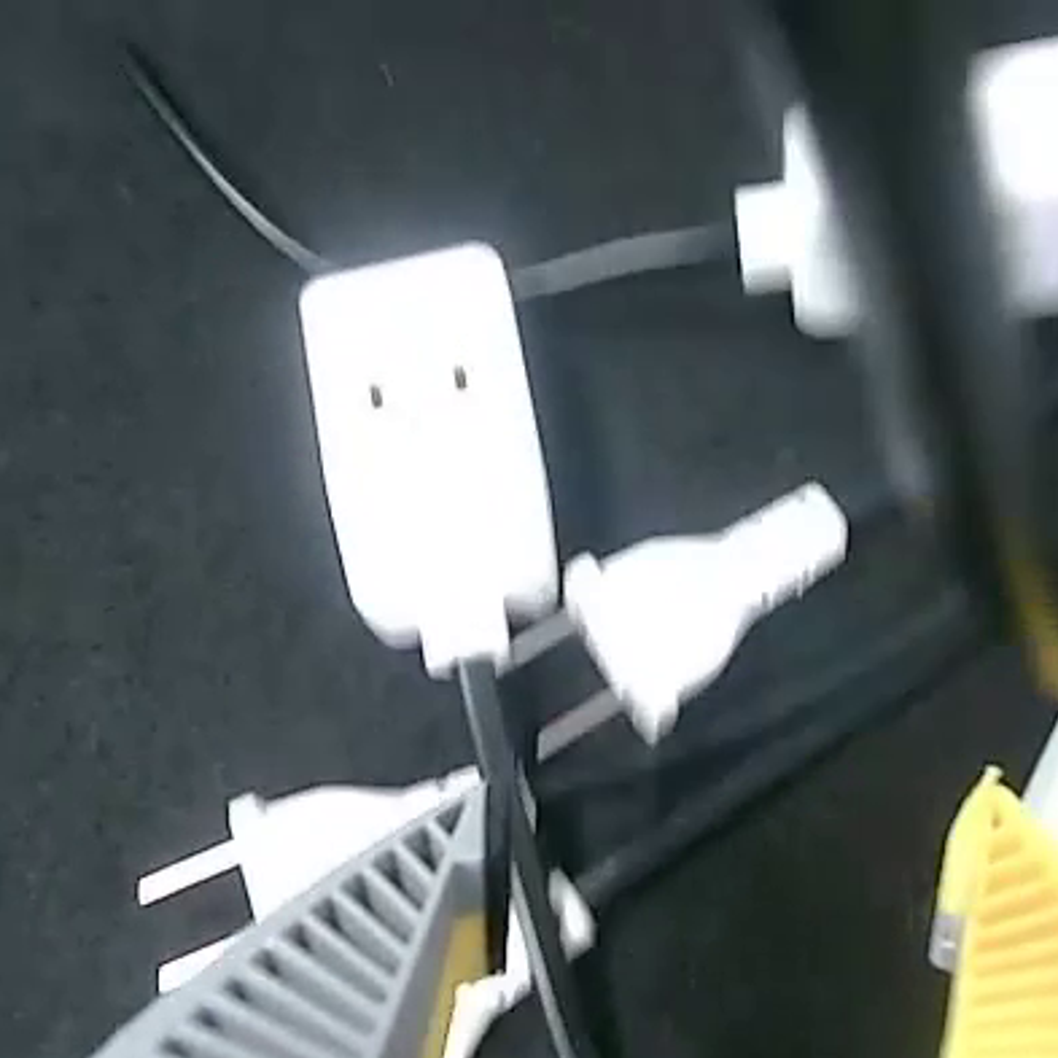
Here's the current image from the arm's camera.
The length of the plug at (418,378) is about 0.057 m.
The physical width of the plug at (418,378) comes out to 0.029 m.
